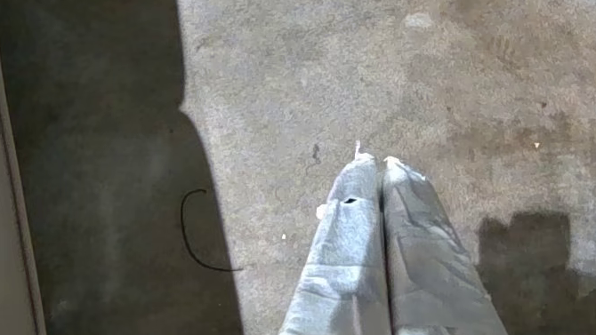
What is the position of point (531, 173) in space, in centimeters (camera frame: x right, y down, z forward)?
(24.0, 0.7, 58.3)

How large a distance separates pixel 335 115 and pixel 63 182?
28.2cm

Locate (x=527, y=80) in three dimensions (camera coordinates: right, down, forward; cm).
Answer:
(23.7, -8.9, 59.2)

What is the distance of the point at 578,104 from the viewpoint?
1.933ft

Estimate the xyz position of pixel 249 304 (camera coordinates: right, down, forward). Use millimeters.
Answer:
(-49, 139, 575)

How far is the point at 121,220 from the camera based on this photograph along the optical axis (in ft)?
1.92

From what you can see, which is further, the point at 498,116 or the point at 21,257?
the point at 498,116

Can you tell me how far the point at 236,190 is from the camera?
58.6 cm

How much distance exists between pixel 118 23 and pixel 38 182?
18.0 cm

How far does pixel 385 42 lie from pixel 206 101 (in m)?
0.19

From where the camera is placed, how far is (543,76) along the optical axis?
0.59 meters

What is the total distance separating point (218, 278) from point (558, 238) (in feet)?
1.15

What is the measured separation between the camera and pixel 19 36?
602 mm

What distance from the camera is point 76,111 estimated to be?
595mm

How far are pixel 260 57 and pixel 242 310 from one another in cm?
25.8

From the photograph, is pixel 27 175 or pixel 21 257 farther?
pixel 27 175

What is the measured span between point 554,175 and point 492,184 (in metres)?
0.07

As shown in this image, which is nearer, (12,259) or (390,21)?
(12,259)

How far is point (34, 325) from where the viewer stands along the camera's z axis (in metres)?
0.42

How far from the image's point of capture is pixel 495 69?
0.59 metres

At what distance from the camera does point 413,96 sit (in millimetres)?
592
